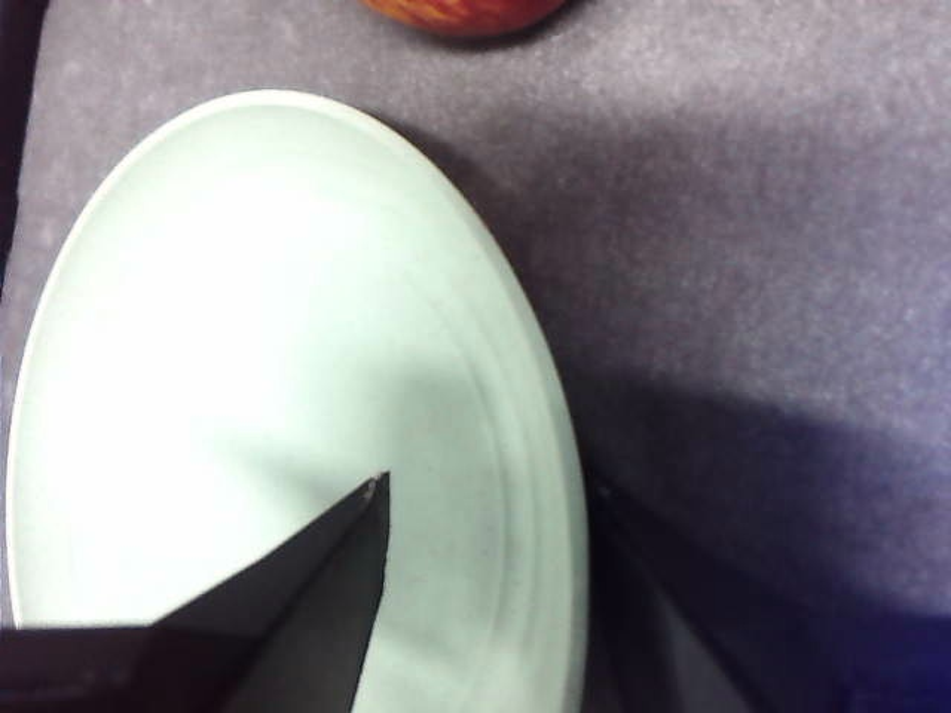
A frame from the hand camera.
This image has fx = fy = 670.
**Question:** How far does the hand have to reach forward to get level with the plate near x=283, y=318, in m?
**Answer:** 0.059

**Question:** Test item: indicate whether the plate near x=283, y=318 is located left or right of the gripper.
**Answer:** left

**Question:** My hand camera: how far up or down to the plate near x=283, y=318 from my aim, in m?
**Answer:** up: 0.018

